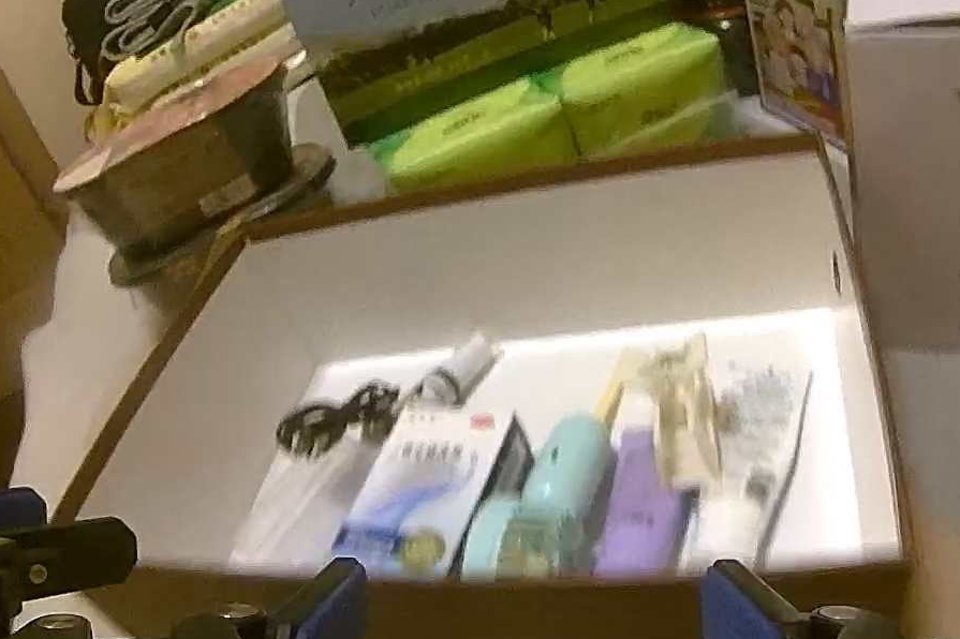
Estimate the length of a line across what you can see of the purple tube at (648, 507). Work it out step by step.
Real span: about 3.6 cm
Endpoints: (609, 499), (686, 515)
Span in pixels = sqrt((686 - 609)^2 + (515 - 499)^2) = 79 px
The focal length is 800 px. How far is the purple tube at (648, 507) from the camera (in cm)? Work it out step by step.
Depth = focal length * real span / span in pixels = 800 * 3.6 / 79 = 36.5 cm
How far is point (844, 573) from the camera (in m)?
0.201
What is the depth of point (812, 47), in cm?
52.4
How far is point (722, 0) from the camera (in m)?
0.594
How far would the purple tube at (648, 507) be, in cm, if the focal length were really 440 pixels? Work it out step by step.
Depth = focal length * real span / span in pixels = 440 * 3.6 / 79 = 20.1 cm
